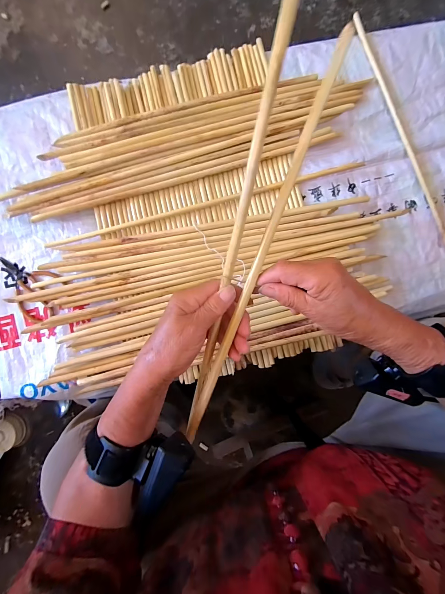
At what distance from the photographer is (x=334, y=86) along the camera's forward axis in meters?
0.42

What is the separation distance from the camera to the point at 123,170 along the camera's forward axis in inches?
15.20

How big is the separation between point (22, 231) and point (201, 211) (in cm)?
28.2

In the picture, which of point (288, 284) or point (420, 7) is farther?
point (420, 7)

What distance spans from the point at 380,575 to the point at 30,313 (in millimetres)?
484

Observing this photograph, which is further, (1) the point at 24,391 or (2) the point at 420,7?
(2) the point at 420,7

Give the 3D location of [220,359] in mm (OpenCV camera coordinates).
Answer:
(-3, 64, 280)

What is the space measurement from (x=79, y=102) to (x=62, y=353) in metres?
0.39

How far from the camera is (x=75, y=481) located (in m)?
0.25

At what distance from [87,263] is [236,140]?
0.29 metres

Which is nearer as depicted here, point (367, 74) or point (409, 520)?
point (409, 520)

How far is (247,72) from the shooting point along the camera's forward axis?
0.41 m

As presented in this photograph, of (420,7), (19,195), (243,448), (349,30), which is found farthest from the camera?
(420,7)

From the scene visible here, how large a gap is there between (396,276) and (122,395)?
0.42 metres

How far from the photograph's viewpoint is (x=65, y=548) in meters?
0.23

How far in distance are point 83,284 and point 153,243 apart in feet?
0.39

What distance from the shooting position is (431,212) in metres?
0.42

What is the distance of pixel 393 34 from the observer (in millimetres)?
428

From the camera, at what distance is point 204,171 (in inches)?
15.68

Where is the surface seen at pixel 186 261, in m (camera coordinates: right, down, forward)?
(-0.055, -0.055, 0.403)

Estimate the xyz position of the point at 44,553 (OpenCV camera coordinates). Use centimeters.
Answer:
(-14.7, 21.0, 22.4)

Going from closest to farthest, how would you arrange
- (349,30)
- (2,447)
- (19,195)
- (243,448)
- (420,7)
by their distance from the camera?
(349,30)
(19,195)
(2,447)
(243,448)
(420,7)

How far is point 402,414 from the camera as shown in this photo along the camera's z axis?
1.153ft
